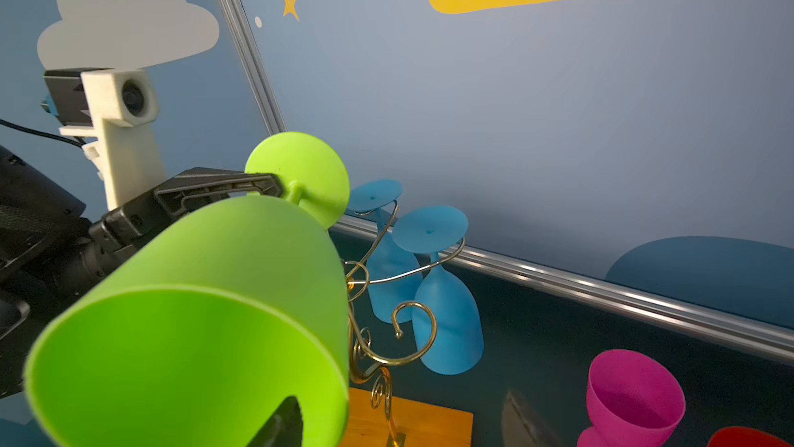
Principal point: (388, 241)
hey, could you tell me where the disc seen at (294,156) is compared to the gripper's fingertips? i'd like x, y, z in mm, with the camera's axes being x right, y down, z forward.
=> (-73, -97, 145)
Assuming camera axes x right, y down, z forward, what's the position vector of the pink goblet with respect to the gripper fingertips, in mm?
=> (287, 148, 294)
